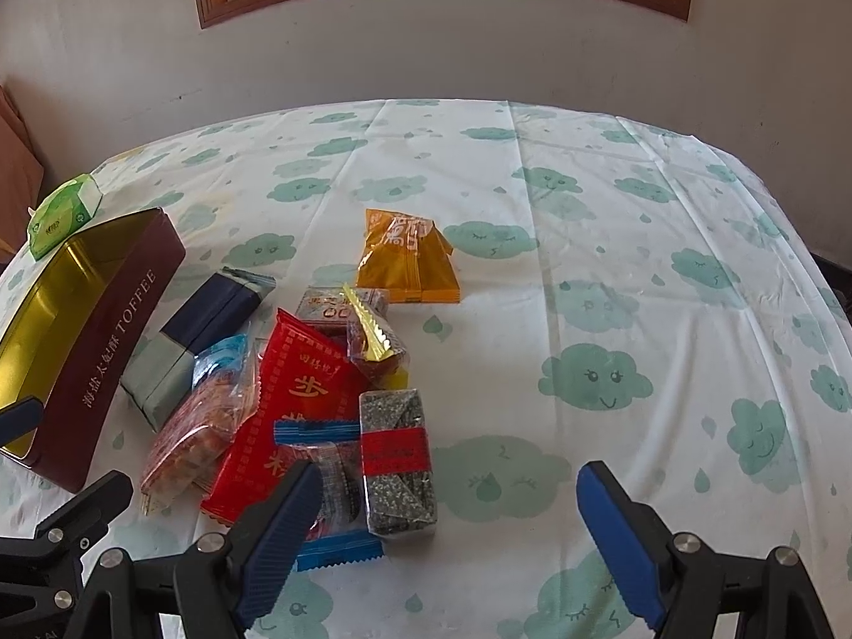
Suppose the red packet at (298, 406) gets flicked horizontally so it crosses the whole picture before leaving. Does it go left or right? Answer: Right
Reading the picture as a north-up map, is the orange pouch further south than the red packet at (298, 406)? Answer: No
